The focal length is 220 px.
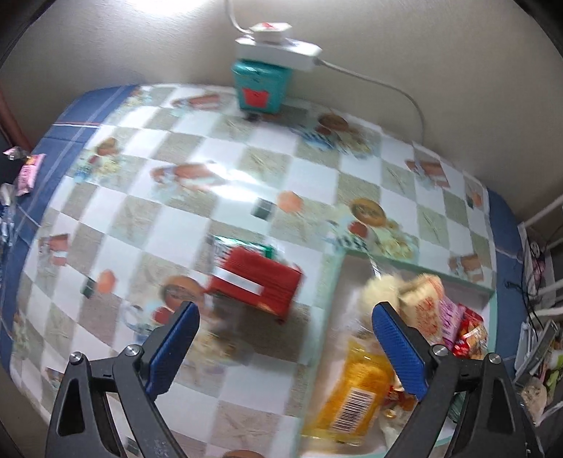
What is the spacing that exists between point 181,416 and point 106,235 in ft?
0.752

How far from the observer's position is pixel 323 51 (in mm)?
266

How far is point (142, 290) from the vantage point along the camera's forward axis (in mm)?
203

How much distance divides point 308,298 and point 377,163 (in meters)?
0.233

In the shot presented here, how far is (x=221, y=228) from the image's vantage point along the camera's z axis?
24.3cm

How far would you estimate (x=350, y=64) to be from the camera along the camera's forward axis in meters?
0.274

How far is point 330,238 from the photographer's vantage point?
9.96 inches

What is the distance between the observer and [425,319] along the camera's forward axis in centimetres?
14.2

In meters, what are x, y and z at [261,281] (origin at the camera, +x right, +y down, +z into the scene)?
(-0.016, 0.041, 0.173)

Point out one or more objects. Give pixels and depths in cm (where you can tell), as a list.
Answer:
- white power strip (276, 53): 23.7 cm
- mint-rimmed box (314, 356): 19.7 cm
- red snack pack (254, 285): 17.2 cm
- teal box (262, 88): 28.5 cm
- green packet (245, 245)

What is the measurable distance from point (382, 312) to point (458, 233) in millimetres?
307

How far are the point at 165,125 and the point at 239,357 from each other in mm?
351

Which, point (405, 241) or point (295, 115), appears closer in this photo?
point (405, 241)

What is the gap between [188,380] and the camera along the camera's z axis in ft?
0.563

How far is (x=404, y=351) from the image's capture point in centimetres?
7.1

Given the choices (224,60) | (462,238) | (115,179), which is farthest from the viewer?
(224,60)

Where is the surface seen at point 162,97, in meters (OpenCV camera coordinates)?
(-0.230, -0.260, 0.336)

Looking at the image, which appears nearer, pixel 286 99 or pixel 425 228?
pixel 425 228
